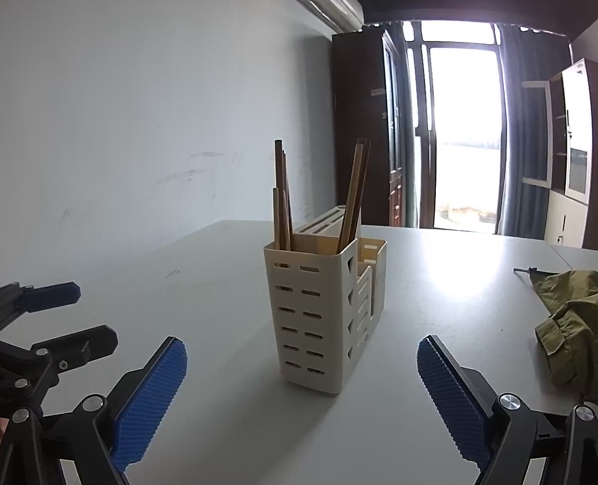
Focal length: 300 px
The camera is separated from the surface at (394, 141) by 8 ft.
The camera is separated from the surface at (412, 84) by 9 ft.
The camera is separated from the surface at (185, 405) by 1 ft.
